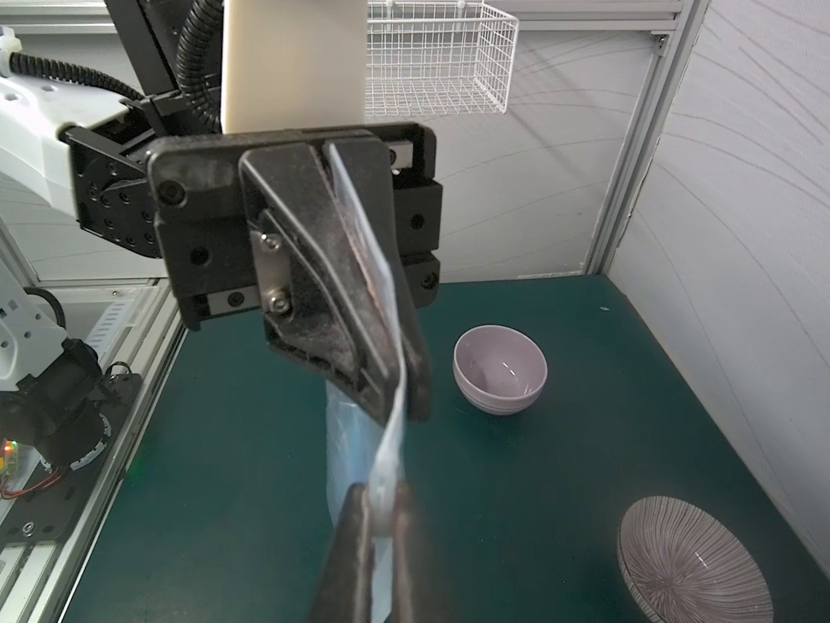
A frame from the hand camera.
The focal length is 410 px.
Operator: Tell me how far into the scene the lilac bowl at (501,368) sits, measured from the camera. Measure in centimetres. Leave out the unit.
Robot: 58.2
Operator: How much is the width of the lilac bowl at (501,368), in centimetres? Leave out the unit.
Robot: 11.7
